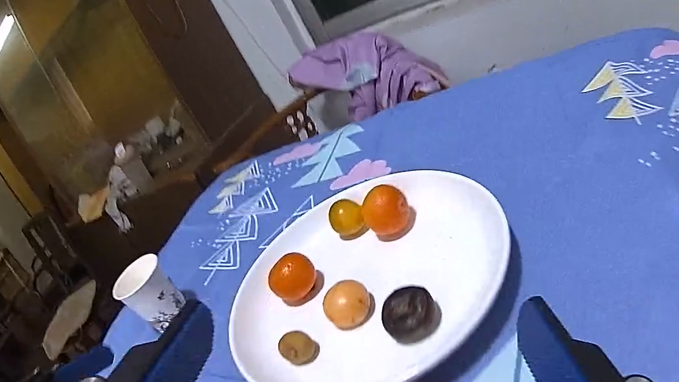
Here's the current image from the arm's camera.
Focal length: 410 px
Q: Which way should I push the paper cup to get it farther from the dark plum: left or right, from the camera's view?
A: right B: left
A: B: left
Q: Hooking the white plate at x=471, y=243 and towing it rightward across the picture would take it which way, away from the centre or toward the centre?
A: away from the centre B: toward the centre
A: A: away from the centre
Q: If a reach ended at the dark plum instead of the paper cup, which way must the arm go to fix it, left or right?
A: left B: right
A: A: left
